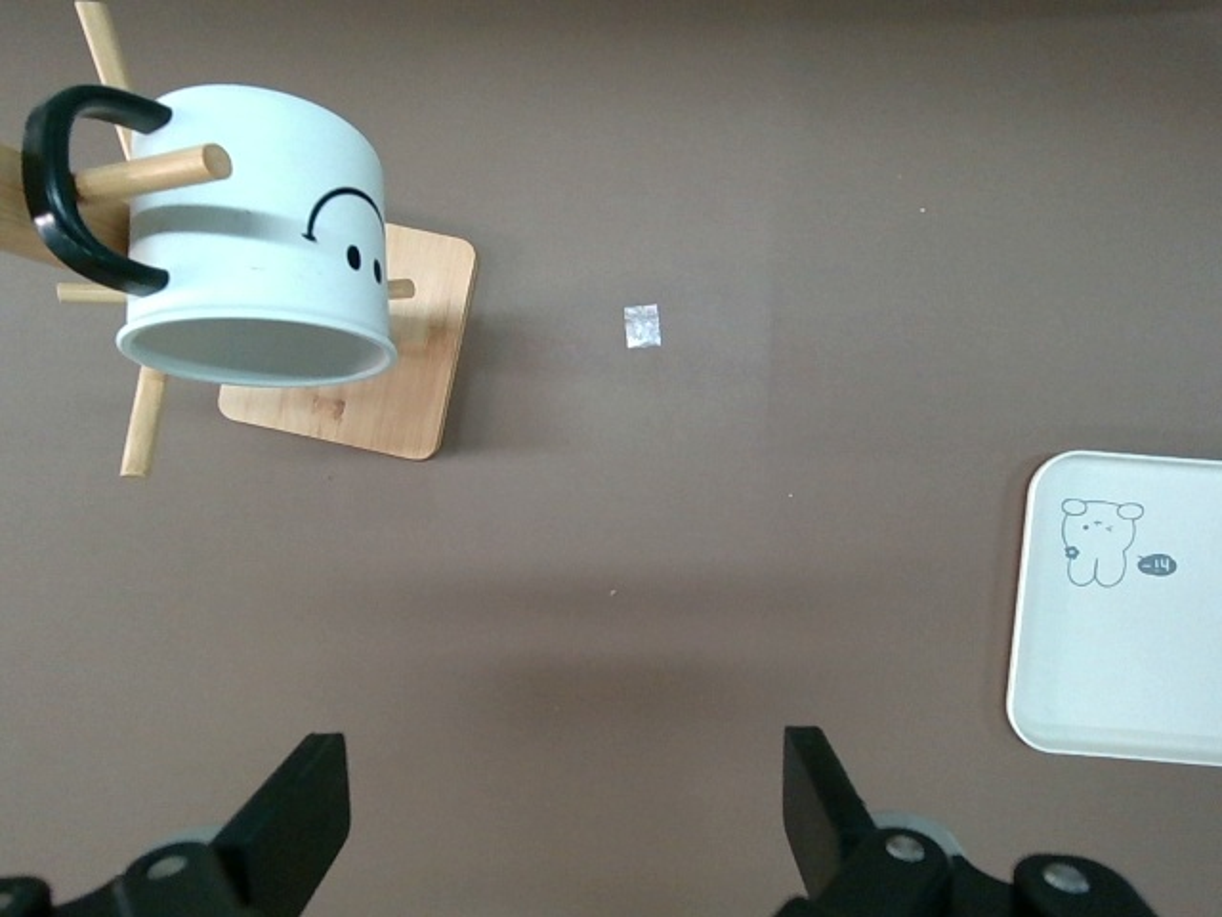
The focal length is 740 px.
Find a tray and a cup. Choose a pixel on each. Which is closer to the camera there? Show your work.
Tray: pixel (1117, 621), depth ≈ 53.3 cm
Cup: pixel (252, 272), depth ≈ 24.1 cm
Compare the depths: 24.1 < 53.3
Answer: cup
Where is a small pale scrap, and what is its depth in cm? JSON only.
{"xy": [642, 325], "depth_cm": 53.1}
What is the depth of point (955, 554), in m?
0.535
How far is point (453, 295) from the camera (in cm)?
52.3
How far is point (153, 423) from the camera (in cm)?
29.8
